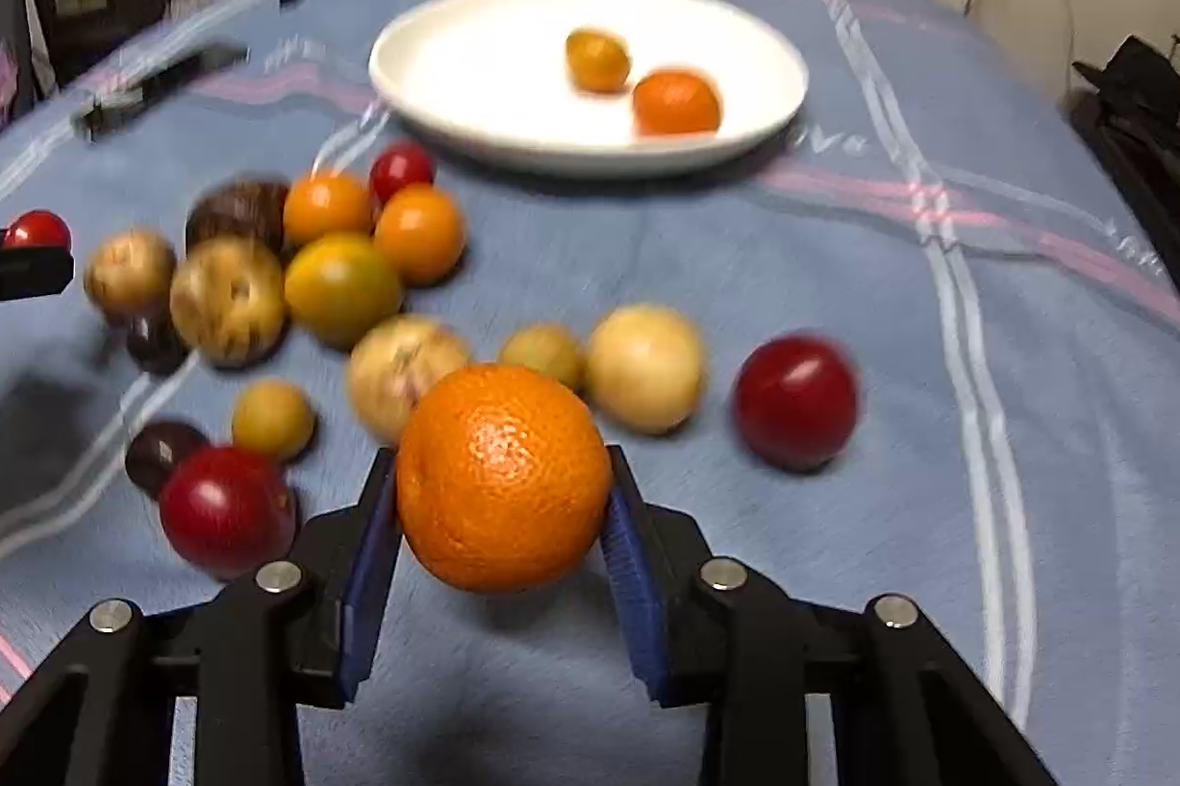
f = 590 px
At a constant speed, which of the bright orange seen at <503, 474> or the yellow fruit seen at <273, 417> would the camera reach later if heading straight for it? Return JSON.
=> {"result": "the yellow fruit"}
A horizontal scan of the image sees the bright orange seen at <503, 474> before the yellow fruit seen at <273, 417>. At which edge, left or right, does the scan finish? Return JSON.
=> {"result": "left"}
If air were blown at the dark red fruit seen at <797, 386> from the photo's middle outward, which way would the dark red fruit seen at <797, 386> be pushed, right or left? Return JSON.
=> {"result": "right"}
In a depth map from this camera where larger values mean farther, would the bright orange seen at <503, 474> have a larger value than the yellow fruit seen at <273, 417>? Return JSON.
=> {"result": "no"}
